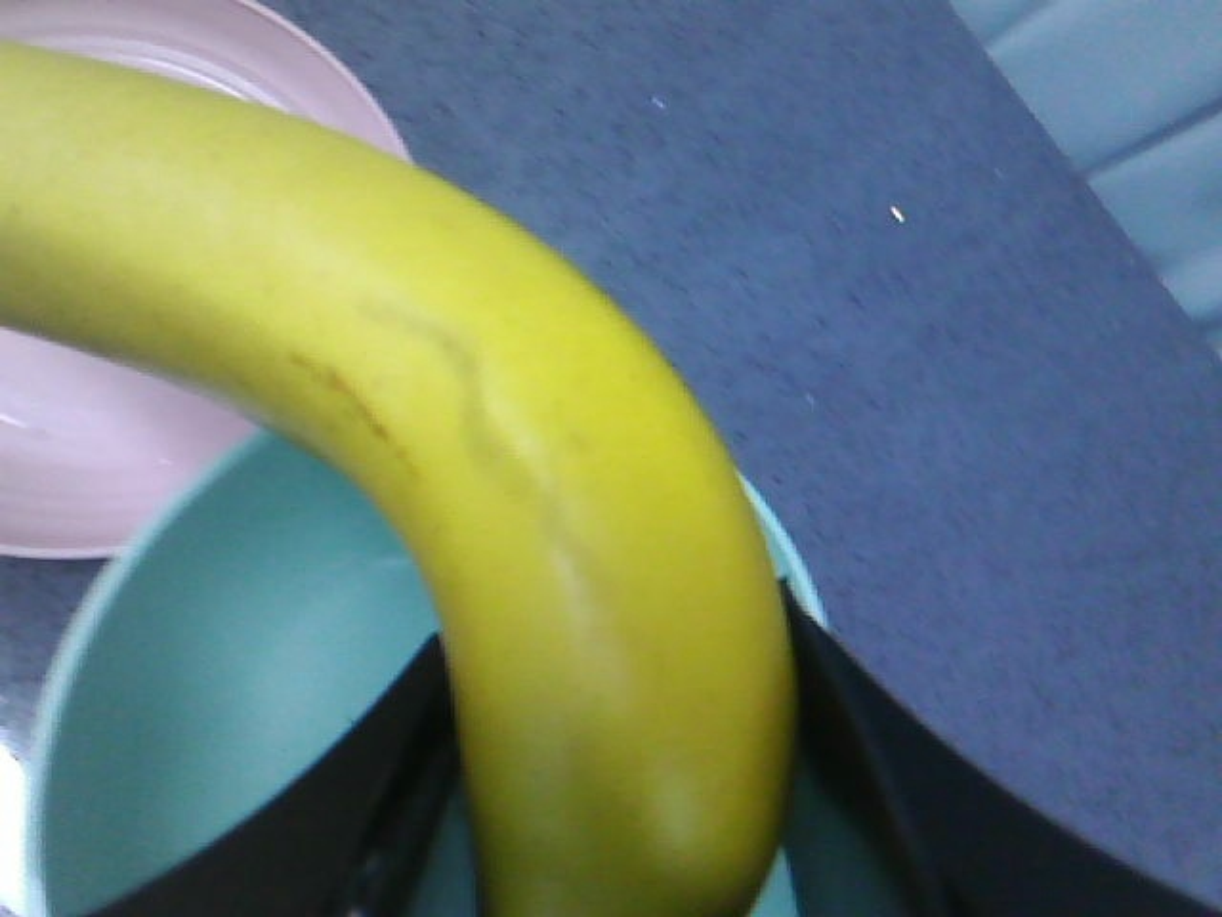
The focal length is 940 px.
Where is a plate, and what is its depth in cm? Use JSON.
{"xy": [104, 440], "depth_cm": 29.4}
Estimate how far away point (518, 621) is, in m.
0.088
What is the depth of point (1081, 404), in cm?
48.0
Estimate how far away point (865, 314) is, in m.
0.437
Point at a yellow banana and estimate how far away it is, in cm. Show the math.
Pixel: (201, 237)
Endpoints: (104, 65), (767, 866)
Span in pixels = sqrt((767 - 104)^2 + (866 - 65)^2) = 1040 px
Physical span ≈ 10.6 cm
Depth = focal length * physical span / span in pixels = 940 * 10.6 / 1040 = 9.6 cm
